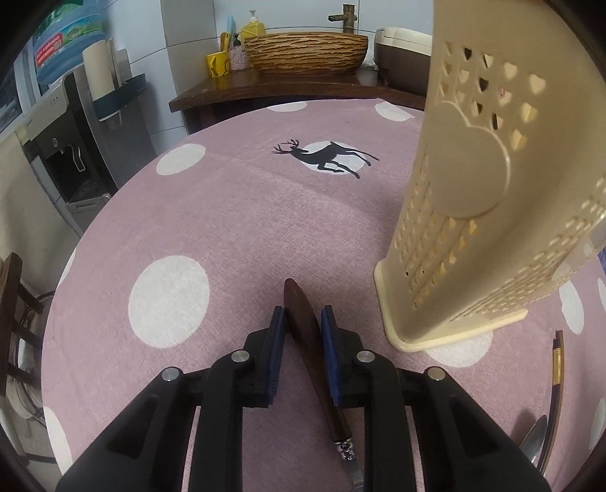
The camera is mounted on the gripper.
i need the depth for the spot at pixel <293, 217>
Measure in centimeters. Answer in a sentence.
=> Looking through the camera, the spot at pixel <293, 217> is about 17.6 cm away.
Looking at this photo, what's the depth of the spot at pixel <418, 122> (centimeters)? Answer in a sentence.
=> Seen from the camera, the spot at pixel <418, 122> lies at a depth of 29.5 cm.
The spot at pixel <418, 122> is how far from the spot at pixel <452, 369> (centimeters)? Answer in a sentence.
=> The distance from the spot at pixel <452, 369> to the spot at pixel <418, 122> is 35.0 cm.
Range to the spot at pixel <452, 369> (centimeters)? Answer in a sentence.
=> From where the picture was taken, the spot at pixel <452, 369> is about 10.5 cm away.
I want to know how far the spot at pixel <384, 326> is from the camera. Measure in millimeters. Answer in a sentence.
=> Relative to the camera, the spot at pixel <384, 326> sits at a depth of 124 mm.
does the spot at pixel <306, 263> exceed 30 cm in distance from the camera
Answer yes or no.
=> No.
